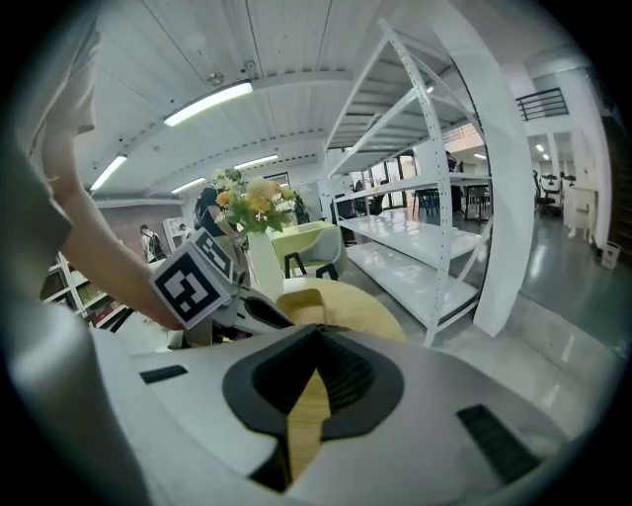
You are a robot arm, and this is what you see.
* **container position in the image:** (302, 302)
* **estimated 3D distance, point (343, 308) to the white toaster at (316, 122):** not found
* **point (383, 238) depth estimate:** 3.8 ft
